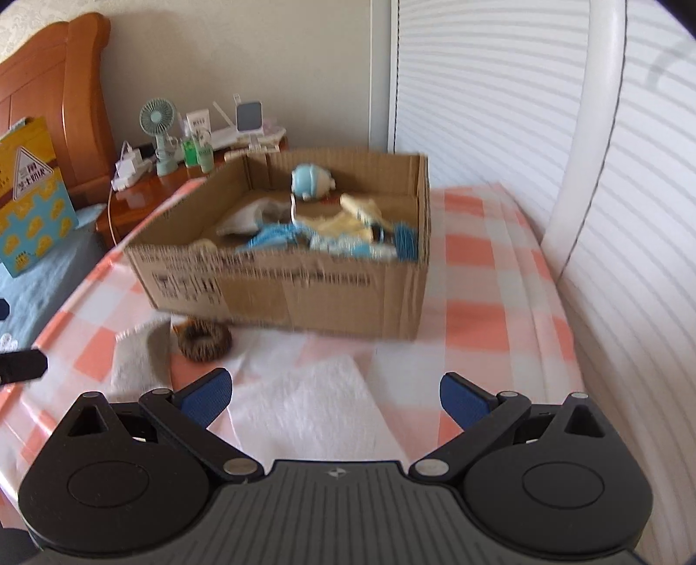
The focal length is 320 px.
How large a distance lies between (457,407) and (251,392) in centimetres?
15.0

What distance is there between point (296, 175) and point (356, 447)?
31.9cm

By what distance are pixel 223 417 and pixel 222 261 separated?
0.363 ft

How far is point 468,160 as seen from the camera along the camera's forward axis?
561mm

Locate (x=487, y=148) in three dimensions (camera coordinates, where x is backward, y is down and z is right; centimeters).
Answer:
(-48.6, -26.5, 26.6)

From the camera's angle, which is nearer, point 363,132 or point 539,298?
point 539,298

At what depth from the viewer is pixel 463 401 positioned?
0.11 metres

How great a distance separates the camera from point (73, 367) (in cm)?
23.6

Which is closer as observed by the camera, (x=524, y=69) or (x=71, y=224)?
(x=524, y=69)

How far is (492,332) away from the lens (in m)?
0.25

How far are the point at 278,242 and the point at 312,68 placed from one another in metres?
0.82

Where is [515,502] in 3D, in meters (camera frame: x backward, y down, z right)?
(-0.041, 0.035, 0.030)

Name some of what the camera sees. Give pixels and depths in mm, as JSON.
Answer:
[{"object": "white towel", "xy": [313, 404], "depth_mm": 213}]

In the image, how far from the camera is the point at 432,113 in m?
0.65

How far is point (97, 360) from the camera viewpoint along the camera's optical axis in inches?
9.60

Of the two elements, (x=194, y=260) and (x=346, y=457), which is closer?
(x=346, y=457)

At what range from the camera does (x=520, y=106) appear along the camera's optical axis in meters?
0.37

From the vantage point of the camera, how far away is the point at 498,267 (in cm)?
31.3
